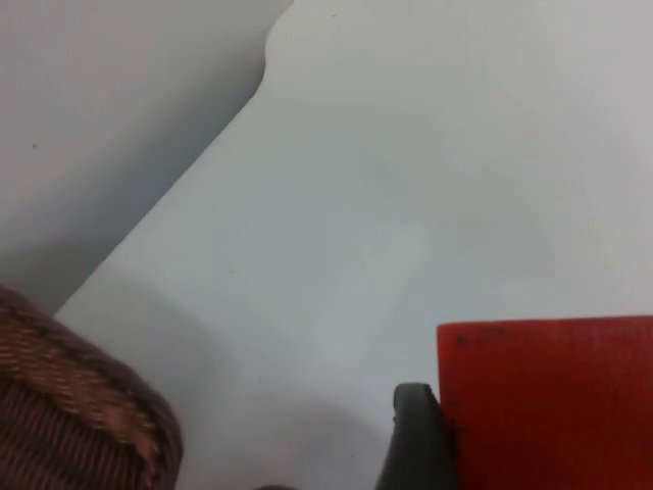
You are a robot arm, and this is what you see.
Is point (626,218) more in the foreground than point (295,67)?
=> Yes
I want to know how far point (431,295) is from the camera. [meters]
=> 0.366 m
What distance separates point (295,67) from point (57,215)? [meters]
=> 0.190 m
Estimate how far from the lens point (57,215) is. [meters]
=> 0.410 m
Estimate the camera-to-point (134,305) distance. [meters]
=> 0.396 m
